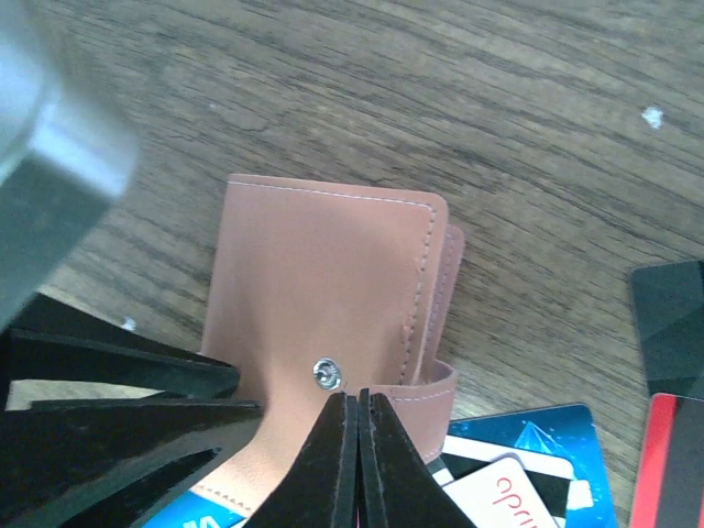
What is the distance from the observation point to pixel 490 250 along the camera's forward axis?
0.444ft

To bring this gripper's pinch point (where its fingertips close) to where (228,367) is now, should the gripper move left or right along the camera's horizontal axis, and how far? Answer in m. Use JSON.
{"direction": "left", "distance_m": 0.039}

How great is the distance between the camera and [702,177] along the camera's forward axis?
123 mm

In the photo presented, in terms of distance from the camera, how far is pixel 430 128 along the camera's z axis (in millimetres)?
138

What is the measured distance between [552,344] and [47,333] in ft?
0.44

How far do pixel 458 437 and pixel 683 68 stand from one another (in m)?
0.13

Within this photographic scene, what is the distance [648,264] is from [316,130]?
112mm

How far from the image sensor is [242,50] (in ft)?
0.49

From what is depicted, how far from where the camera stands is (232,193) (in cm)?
14.1

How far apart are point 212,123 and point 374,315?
94mm

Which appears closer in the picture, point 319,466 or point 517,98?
point 319,466

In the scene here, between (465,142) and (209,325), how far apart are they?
10.3 cm

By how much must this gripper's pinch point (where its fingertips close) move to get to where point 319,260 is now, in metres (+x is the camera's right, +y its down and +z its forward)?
(-0.010, -0.036, 0.027)

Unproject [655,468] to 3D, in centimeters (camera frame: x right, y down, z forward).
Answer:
(9.1, 6.1, 12.6)

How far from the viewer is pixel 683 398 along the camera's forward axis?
0.12m

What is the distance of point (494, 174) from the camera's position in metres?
0.14

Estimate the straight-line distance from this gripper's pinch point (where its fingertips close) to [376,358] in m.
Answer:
0.02

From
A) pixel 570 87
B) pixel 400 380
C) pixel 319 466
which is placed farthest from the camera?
pixel 570 87

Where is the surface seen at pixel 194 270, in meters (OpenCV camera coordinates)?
(-0.057, 0.002, 0.156)

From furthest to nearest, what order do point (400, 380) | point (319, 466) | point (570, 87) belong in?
point (570, 87) > point (400, 380) > point (319, 466)

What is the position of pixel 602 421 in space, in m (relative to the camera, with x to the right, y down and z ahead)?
(0.077, 0.048, 0.130)

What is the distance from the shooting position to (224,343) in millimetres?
140

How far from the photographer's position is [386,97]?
0.14 meters

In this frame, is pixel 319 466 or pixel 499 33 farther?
pixel 499 33

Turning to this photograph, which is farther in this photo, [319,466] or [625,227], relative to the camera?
[625,227]

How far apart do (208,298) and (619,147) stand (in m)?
0.14

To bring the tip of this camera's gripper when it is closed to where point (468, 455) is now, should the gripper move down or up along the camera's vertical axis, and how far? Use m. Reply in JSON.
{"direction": "down", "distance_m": 0.027}
